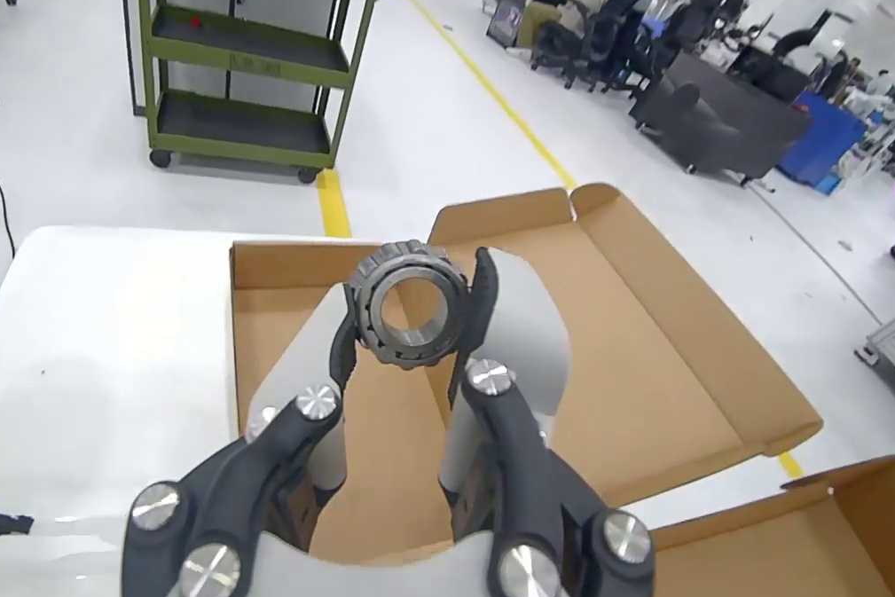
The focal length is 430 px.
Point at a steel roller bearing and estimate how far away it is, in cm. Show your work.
Location: (396, 263)
Edges: (400, 242), (423, 366)
Apparent size = √((423 − 400)² + (366 − 242)²) = 126 px
Physical size ≈ 3.7 cm
Depth = focal length × physical size ÷ apparent size = 430 × 3.7 ÷ 126 = 12.6 cm
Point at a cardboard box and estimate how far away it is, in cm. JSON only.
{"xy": [672, 396], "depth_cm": 37.7}
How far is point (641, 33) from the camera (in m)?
3.193
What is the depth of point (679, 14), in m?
2.950
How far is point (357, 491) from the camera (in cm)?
36.9
